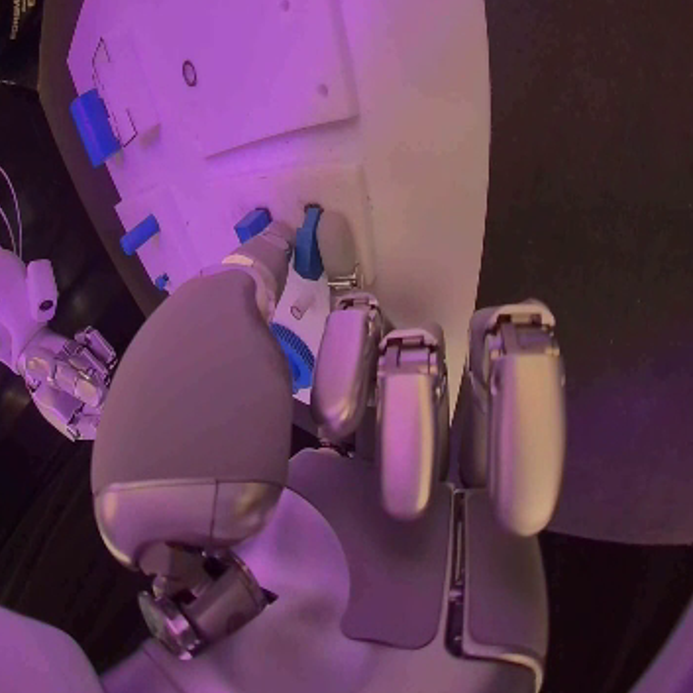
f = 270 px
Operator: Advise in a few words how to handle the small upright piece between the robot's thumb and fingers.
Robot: Pinch it gently by its sides
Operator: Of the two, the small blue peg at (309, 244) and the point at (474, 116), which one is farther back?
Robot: small blue peg at (309, 244)
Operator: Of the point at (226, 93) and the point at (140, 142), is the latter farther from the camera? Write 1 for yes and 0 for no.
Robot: 1
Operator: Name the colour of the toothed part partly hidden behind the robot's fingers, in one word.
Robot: Blue
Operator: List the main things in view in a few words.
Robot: Robot hands, a pale board, several small parts
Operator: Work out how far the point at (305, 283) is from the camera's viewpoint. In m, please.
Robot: 0.178
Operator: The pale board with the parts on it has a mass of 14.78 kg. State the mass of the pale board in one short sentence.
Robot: The pale board has a mass of 14.78 kg.
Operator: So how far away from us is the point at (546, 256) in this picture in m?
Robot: 0.099
